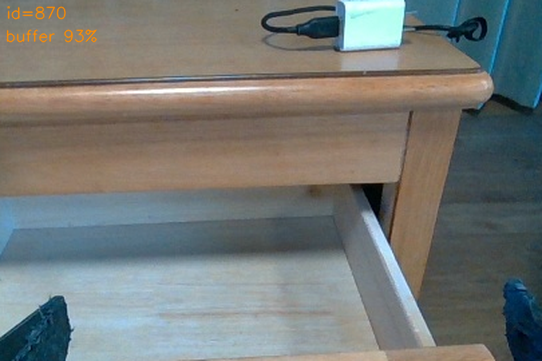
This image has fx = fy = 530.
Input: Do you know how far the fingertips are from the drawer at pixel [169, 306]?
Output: Around 37.0 centimetres
